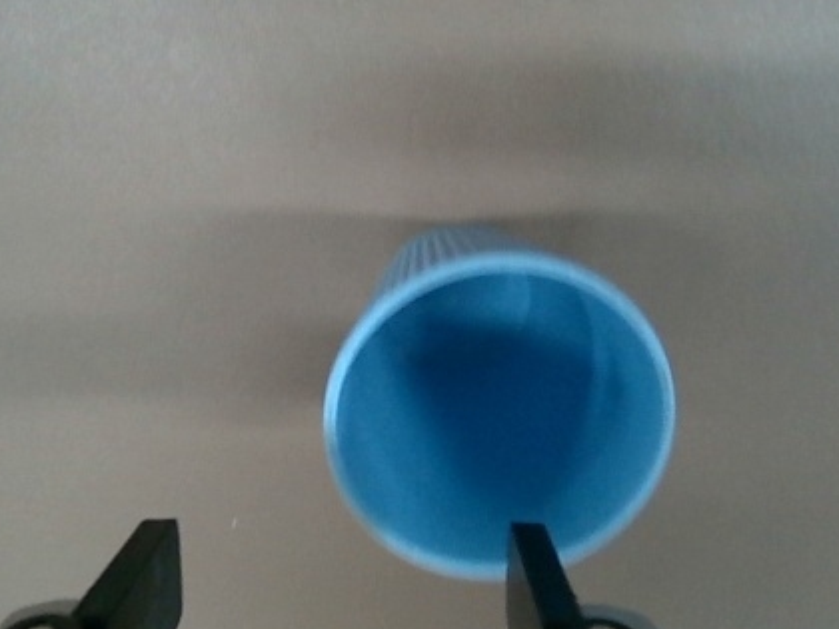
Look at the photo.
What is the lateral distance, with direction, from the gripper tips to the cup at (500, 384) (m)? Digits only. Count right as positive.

+0.050

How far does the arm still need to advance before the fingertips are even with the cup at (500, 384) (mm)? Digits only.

117

